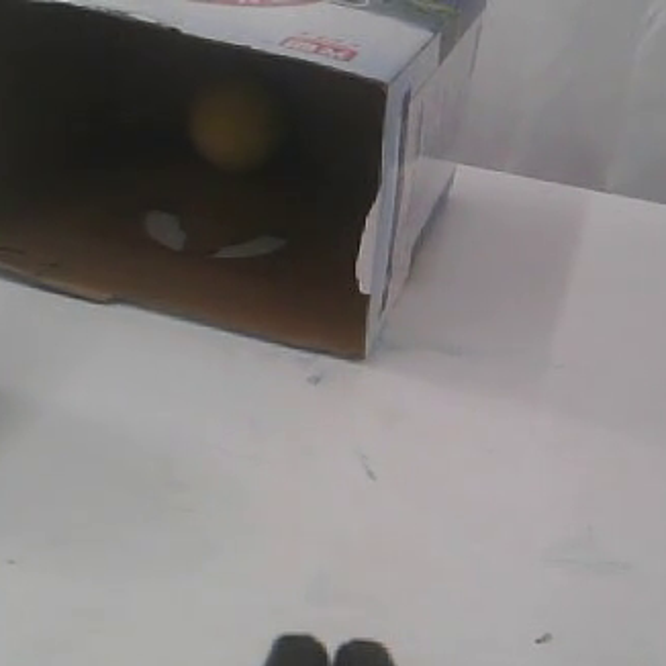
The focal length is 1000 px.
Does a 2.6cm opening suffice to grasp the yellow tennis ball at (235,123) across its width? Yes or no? no
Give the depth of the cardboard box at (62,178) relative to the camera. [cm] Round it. 61cm
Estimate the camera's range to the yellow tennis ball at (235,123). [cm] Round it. 65cm
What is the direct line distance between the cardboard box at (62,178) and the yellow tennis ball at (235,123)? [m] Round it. 0.12m
